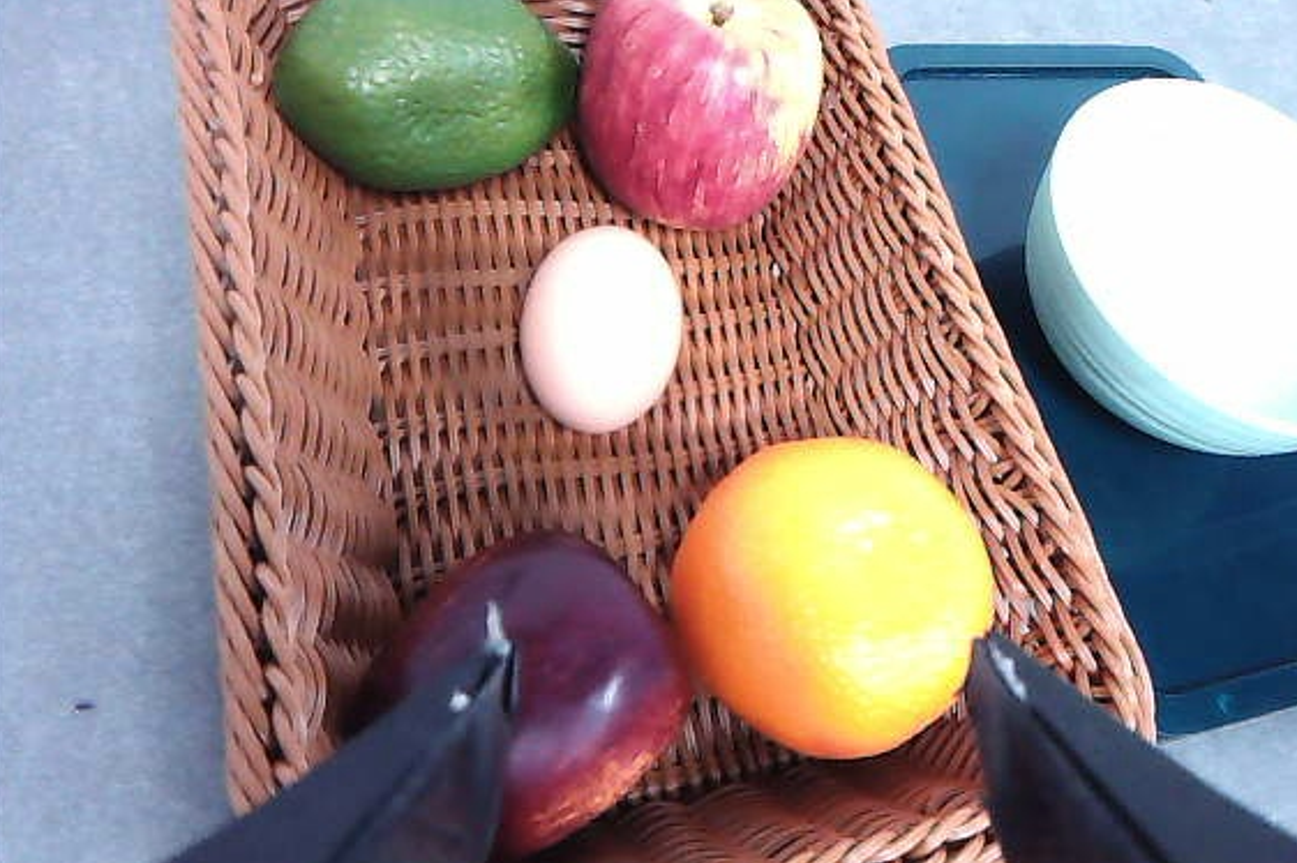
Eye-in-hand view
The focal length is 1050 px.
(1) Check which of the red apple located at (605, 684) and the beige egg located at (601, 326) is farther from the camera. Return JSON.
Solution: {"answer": "beige egg"}
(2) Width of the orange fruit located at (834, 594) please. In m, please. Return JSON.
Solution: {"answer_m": 0.073}
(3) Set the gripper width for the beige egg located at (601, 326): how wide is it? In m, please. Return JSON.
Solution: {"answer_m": 0.043}
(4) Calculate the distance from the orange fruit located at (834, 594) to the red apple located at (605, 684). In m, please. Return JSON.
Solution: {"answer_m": 0.054}
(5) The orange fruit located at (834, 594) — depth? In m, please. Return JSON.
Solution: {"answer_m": 0.232}
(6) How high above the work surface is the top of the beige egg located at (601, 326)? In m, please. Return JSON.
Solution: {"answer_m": 0.053}
